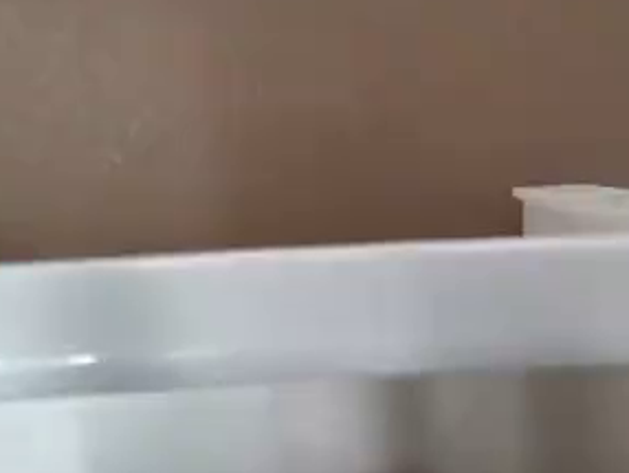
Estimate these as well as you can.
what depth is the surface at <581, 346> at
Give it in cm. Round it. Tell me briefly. In camera coordinates, the surface at <581, 346> has a depth of 7 centimetres.
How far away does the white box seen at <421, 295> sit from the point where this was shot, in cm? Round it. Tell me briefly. Looking through the camera, the white box seen at <421, 295> is about 7 centimetres away.
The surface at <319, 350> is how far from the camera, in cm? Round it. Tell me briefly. The surface at <319, 350> sits 7 centimetres from the camera.
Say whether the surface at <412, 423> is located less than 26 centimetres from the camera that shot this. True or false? true
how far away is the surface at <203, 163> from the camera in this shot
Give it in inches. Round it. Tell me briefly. The estimated depth of the surface at <203, 163> from the camera is 7 inches.
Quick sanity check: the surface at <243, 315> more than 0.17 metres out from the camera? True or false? false
